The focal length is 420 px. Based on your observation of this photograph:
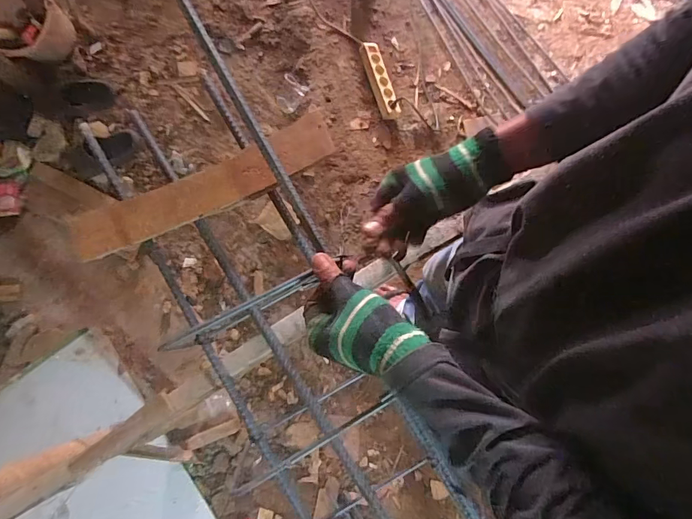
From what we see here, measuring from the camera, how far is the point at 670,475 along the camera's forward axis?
0.289 m

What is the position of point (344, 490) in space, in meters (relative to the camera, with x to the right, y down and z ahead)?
(-0.004, 0.692, 1.257)

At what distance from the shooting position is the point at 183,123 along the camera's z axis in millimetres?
1432

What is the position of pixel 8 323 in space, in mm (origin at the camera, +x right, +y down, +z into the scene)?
(-1114, 211, 1358)

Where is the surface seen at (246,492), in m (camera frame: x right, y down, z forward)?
(-0.312, 0.731, 1.310)

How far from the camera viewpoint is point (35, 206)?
1.430 m

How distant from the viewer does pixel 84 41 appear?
1.450m

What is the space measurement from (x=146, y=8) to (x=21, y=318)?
114.8 centimetres

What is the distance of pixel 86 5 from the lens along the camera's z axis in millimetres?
1429

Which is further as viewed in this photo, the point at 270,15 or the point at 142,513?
the point at 270,15

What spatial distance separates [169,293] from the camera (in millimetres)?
1374

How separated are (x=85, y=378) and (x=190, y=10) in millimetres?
1274

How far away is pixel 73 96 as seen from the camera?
1.364 meters

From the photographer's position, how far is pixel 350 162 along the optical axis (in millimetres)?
1387

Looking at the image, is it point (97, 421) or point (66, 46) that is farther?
point (66, 46)

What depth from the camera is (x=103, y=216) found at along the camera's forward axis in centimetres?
54.0

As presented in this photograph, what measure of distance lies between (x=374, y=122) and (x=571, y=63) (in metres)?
0.688

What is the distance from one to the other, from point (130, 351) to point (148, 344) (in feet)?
0.201

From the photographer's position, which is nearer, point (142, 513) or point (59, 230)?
point (142, 513)

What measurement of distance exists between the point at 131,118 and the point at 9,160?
0.443 m

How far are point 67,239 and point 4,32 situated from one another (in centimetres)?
67.2
